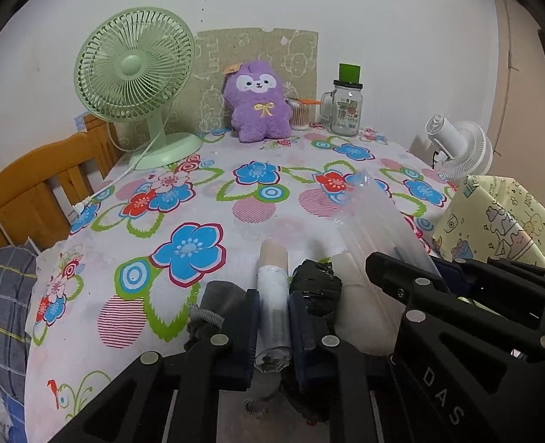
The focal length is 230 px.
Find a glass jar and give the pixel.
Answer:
(345, 107)

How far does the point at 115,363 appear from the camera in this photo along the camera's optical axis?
0.127m

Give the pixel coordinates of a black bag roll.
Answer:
(314, 287)

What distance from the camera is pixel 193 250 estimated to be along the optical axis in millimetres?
229

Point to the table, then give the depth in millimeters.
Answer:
(231,200), 298 millimeters

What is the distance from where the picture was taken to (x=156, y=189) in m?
0.333

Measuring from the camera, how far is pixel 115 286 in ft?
0.613

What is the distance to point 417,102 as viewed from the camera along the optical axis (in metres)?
0.637

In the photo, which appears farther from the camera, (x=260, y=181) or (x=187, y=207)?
(x=260, y=181)

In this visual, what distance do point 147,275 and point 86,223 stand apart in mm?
185

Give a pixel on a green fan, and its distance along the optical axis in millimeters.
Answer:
(134,81), 263 millimeters

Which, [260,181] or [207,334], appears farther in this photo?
[260,181]

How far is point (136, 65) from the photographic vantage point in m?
0.243

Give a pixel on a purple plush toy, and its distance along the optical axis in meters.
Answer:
(257, 102), 0.440 meters

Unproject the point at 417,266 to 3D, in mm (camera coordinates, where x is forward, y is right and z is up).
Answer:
(101, 77, -22)

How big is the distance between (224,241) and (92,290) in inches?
6.34

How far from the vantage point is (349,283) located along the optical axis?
0.145m

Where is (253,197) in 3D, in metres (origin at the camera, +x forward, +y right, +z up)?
(0.302, -0.025, 0.032)

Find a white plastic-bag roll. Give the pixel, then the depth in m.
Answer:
[273,304], 0.114 m

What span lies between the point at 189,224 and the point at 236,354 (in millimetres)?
215

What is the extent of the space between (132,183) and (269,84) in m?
0.352

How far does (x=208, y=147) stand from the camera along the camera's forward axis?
467mm

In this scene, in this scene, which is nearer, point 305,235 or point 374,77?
point 305,235
